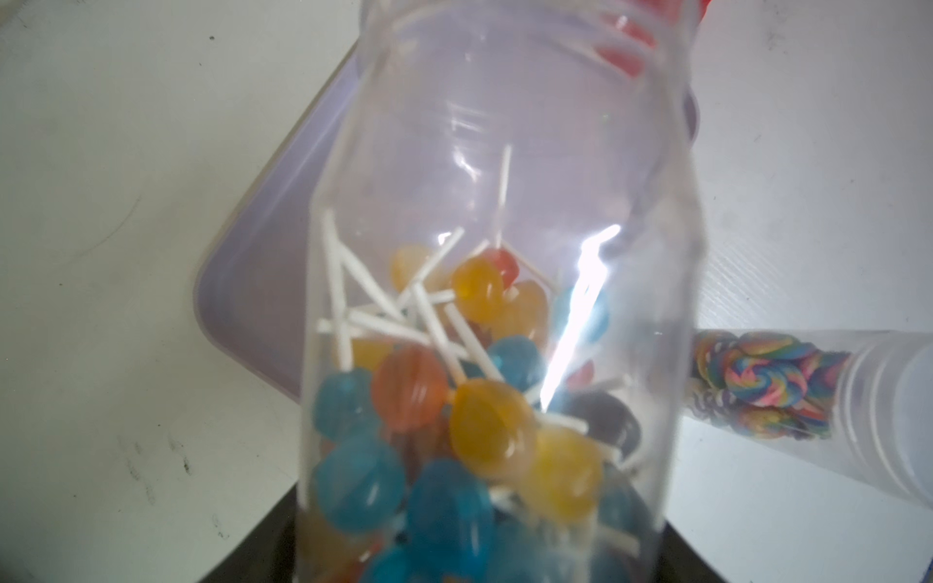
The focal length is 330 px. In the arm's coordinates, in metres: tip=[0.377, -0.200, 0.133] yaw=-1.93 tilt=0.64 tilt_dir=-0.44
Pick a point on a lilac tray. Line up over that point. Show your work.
Lilac tray: pixel (250, 278)
Where the gripper would land: (454, 406)
Offset right in the picture: about -0.131 m
Offset up in the picture: about 0.075 m
Picture right, in the arm's axes = (cos(yaw), sin(yaw)) = (cos(-1.93), sin(-1.93)) = (-0.352, -0.936)
Picture up, in the arm's axes = (-sin(yaw), cos(yaw)) = (0.936, -0.352)
Move = offset right * picture right + offset up * picture up = -0.131 * (-0.352, -0.936) + 0.075 * (0.936, -0.352) = (0.116, 0.096) m
Target = tip + move = (0.377, -0.200) + (0.116, 0.096) = (0.493, -0.104) m
Distance to move = sqrt(0.116^2 + 0.096^2) = 0.151 m
Lined up already (within 0.02 m)? 0.151 >= 0.02, so no
